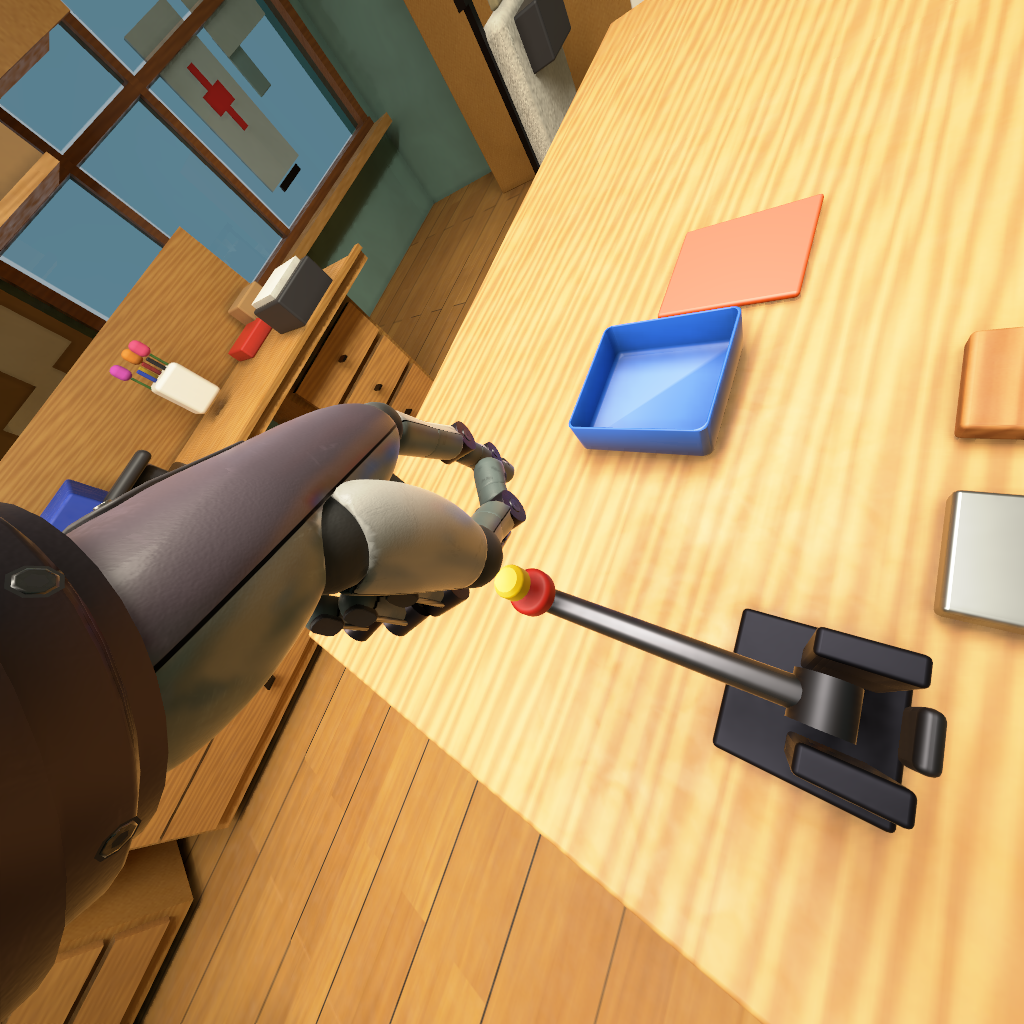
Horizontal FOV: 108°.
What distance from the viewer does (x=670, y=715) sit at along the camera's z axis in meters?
0.309

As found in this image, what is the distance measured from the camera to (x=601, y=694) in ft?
1.125

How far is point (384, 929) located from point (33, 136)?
12.372ft

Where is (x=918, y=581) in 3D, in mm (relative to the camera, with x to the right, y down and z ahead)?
(290, 50, 263)

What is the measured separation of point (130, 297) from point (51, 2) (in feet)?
3.485

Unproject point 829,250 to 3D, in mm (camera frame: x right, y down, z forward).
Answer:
(344, -283, 398)

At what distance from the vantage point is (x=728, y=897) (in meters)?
0.251

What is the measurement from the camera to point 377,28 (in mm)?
2556

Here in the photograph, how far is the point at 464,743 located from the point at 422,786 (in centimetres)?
111.3

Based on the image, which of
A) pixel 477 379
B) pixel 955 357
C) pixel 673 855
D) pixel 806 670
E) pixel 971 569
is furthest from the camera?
pixel 477 379

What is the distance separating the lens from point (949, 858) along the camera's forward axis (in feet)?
0.694

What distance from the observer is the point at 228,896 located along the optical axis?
1.500 m

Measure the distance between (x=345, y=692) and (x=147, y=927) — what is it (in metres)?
1.039

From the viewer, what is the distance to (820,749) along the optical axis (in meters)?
0.188

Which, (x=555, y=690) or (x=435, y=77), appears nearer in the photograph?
(x=555, y=690)

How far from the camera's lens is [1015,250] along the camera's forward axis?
1.017ft

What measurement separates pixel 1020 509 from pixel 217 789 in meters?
2.270

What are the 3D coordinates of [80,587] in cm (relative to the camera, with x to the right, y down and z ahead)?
(-5.1, 0.9, 4.3)

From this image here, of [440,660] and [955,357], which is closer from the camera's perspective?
[955,357]

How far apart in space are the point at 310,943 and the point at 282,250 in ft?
12.316

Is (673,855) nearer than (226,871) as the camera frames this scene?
Yes

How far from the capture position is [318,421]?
0.307 ft

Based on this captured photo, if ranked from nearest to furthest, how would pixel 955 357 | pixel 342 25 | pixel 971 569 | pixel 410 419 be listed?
pixel 410 419 < pixel 971 569 < pixel 955 357 < pixel 342 25
